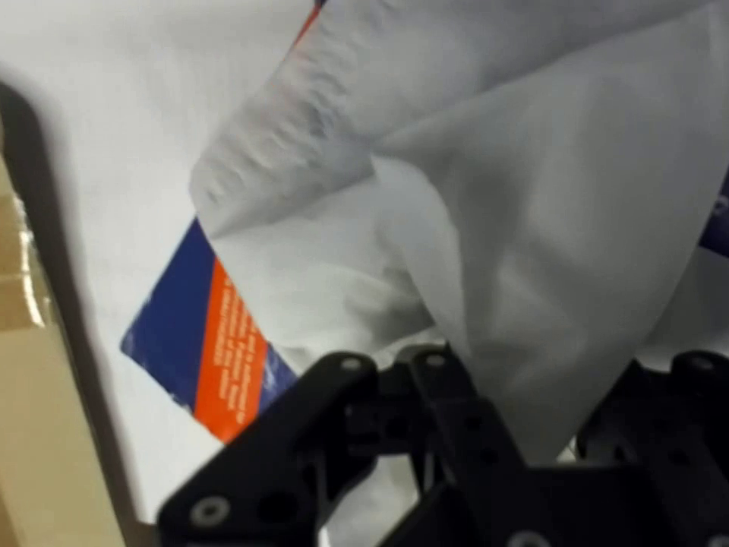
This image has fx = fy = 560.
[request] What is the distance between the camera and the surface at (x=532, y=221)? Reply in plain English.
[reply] The distance from the camera to the surface at (x=532, y=221) comes out to 13.2 cm.
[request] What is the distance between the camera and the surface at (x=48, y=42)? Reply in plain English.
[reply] The distance from the camera to the surface at (x=48, y=42) comes out to 19.4 cm.
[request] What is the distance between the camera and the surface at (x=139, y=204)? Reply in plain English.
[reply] The distance from the camera to the surface at (x=139, y=204) comes out to 19.4 cm.
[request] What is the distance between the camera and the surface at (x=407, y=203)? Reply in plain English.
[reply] The distance from the camera to the surface at (x=407, y=203) comes out to 14.2 cm.
